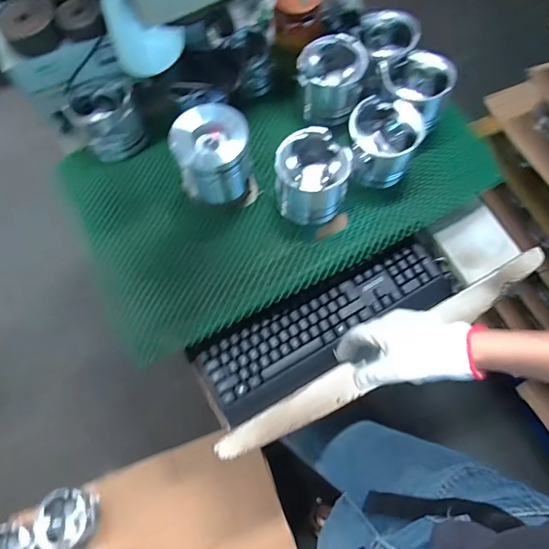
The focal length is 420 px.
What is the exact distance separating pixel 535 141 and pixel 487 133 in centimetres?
10.1

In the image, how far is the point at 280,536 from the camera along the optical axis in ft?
3.21

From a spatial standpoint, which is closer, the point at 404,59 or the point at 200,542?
the point at 404,59

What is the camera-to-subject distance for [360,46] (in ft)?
2.35

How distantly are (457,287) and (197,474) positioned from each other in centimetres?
75.3

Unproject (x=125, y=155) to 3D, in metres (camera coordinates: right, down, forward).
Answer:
(-0.269, -0.215, 0.766)

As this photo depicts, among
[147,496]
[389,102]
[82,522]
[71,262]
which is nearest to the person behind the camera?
[389,102]

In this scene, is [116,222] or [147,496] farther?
[147,496]

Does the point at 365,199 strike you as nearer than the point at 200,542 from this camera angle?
Yes

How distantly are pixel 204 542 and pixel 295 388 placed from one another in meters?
0.56

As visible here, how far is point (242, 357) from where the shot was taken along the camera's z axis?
2.289 ft

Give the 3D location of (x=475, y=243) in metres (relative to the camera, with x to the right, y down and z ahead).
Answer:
(0.360, -0.056, 0.760)

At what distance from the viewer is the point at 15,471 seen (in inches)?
50.55

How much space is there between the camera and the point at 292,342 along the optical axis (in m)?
0.70

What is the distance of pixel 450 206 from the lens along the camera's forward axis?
0.71 metres

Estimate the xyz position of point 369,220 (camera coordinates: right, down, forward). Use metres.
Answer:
(0.154, -0.088, 0.692)

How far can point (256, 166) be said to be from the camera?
73.4 cm

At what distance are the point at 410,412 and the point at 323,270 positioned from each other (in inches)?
39.19

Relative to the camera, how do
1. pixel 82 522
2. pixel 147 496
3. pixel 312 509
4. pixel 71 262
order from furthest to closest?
pixel 71 262 → pixel 312 509 → pixel 147 496 → pixel 82 522

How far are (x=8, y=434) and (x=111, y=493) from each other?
0.53m

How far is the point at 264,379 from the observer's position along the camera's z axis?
2.263 ft

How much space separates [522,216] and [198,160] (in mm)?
828

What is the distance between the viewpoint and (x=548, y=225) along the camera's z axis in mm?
970
